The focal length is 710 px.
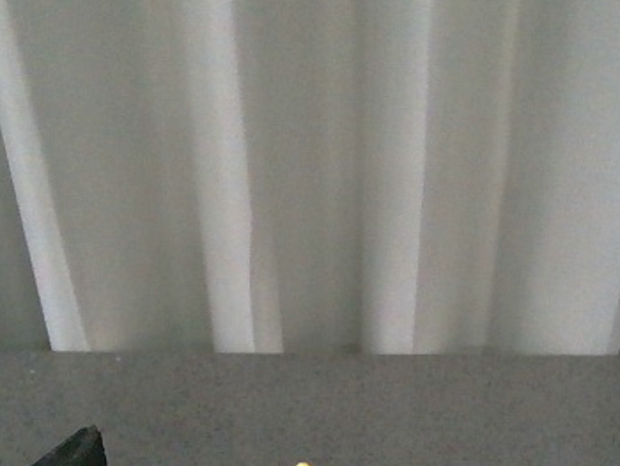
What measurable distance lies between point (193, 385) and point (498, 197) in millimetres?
312

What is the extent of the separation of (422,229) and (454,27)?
6.27 inches

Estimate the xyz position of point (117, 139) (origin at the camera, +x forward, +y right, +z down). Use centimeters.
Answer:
(60.1, -16.0, -7.7)

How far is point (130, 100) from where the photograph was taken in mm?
595

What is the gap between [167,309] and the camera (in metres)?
0.695

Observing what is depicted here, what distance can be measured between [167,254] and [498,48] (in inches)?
13.48

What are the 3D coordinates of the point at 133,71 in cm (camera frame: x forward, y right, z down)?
(58.9, -14.3, -13.0)

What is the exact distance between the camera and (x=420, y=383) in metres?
0.601

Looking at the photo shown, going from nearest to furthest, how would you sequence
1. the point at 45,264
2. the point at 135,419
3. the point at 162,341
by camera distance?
the point at 135,419
the point at 45,264
the point at 162,341

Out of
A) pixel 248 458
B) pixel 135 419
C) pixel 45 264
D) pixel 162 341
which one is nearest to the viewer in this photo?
pixel 248 458

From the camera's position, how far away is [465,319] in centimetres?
67.1

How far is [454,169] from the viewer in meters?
0.589

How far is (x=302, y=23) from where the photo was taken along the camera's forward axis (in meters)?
0.560

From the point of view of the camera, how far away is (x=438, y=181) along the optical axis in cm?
58.0

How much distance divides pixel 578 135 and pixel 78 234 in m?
0.424

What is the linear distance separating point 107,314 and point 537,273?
39.8cm

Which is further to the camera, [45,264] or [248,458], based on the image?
[45,264]

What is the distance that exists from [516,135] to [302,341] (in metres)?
0.273

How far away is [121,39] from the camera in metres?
0.574

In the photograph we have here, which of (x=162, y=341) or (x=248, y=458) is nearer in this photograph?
(x=248, y=458)

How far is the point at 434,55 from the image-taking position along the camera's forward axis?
1.744 ft

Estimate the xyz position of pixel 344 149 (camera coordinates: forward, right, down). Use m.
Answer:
(0.606, 0.029, -0.070)

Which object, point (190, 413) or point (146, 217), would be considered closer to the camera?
point (190, 413)
